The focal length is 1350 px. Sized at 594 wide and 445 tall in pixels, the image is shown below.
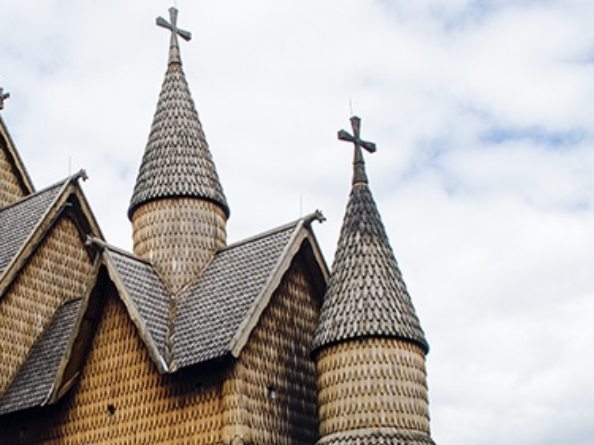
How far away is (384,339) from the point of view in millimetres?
23867

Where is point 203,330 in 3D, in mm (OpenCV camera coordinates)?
(-1678, 1941, 24343)

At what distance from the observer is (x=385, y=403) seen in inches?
927

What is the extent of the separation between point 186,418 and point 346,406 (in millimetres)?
2916

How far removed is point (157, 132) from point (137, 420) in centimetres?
731

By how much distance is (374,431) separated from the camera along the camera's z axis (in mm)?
23299

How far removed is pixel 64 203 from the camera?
29.2 meters

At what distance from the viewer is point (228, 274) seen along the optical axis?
84.9ft

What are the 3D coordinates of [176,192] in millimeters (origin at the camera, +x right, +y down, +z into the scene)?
(-2532, -637, 28508)

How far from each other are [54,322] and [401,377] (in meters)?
8.36

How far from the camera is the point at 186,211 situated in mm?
28420

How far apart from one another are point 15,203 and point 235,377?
31.3 feet

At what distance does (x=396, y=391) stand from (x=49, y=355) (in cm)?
749

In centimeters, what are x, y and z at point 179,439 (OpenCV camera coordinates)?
(-210, 392, 2419)

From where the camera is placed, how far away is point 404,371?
23.9 metres

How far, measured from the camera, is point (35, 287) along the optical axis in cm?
2842

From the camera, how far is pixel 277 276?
24958mm

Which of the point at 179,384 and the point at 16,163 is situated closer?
the point at 179,384

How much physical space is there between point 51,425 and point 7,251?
4.19 metres

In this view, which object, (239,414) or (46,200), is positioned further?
(46,200)
